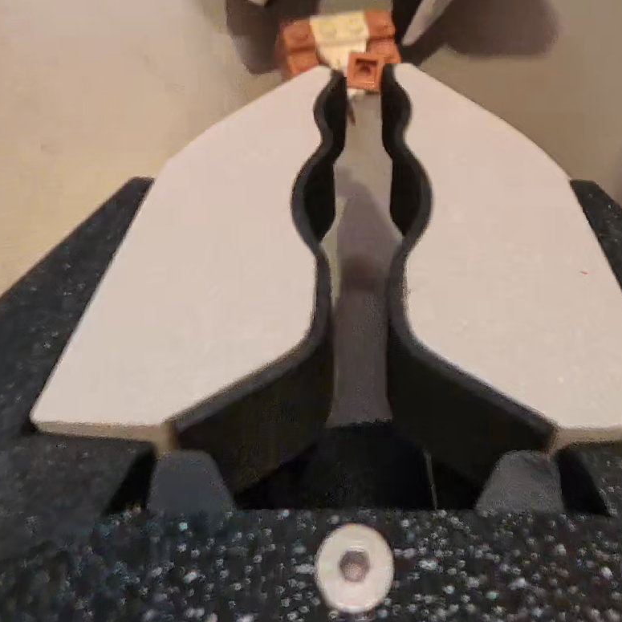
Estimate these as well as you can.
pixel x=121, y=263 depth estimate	0.084 m
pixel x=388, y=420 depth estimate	0.168 m
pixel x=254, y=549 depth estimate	0.058 m
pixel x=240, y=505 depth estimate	0.159 m
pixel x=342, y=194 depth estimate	0.175 m
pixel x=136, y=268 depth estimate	0.083 m
